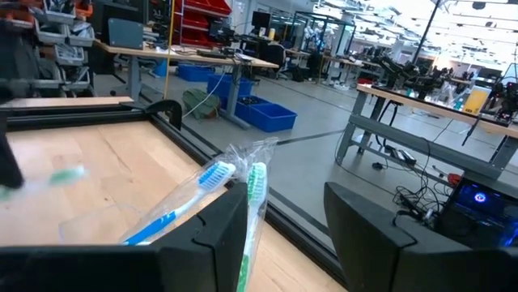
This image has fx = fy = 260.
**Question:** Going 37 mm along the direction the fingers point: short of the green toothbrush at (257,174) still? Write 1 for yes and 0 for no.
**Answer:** 1

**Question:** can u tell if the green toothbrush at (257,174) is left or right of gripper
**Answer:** Left.

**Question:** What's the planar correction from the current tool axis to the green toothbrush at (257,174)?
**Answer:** 12 mm left / 27 mm down.

